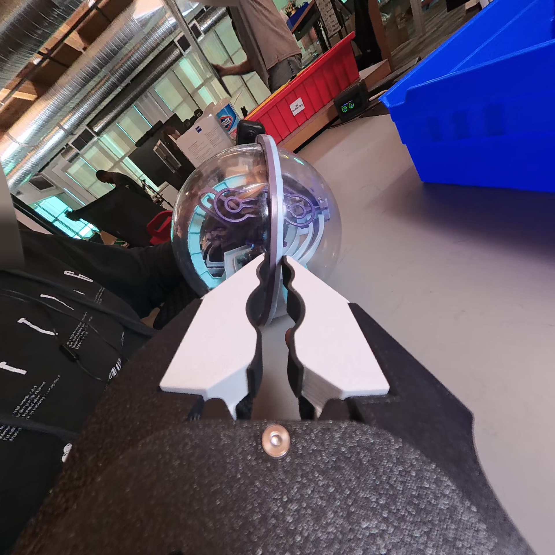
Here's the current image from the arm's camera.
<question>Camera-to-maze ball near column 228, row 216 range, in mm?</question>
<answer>160</answer>
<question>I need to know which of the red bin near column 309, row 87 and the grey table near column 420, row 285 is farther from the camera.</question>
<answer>red bin</answer>
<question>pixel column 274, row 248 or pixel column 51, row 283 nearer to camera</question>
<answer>pixel column 274, row 248</answer>
